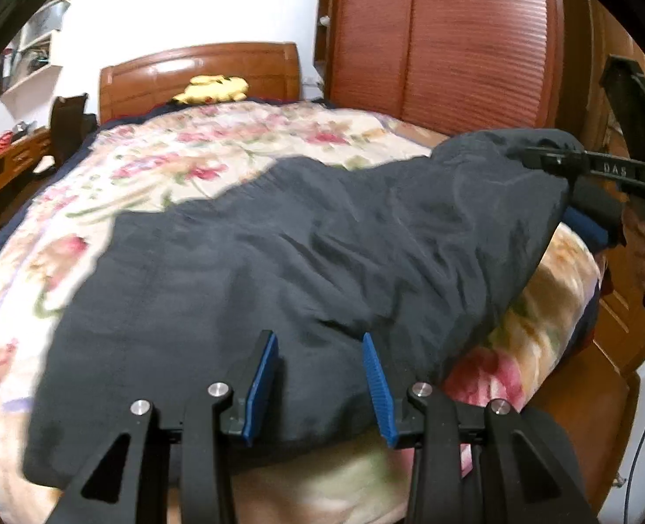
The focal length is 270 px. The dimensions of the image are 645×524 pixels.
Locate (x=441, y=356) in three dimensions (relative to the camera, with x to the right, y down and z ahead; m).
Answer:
(0.064, 0.050, 0.128)

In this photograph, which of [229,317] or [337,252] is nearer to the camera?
[229,317]

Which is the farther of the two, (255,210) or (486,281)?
(255,210)

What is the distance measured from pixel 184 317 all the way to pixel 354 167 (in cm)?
48.5

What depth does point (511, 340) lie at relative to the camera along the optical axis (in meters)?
0.19

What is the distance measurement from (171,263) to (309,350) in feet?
0.46

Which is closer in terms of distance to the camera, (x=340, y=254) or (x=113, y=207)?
(x=340, y=254)

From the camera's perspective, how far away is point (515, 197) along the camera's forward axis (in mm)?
153

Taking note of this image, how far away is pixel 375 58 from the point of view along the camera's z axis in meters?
1.11

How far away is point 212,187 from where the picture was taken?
446 mm

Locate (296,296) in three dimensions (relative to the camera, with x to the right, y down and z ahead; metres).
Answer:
(-0.015, 0.020, 0.159)

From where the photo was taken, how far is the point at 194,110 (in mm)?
1267

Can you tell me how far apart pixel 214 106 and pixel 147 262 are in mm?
1538

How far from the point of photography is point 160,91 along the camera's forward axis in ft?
4.20

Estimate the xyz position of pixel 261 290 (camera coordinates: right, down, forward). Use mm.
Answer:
(-38, 18, 166)

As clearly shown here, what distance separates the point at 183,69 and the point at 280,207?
1.85 metres

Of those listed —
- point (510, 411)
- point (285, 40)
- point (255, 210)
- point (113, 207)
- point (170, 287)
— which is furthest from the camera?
point (285, 40)

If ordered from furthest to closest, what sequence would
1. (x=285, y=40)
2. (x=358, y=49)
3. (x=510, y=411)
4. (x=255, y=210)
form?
(x=285, y=40), (x=358, y=49), (x=255, y=210), (x=510, y=411)

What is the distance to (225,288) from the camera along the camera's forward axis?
16.7cm

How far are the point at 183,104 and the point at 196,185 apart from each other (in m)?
1.28

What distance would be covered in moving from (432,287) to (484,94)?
3.199ft

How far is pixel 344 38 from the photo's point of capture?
1249 mm

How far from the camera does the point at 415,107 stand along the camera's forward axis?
1007mm
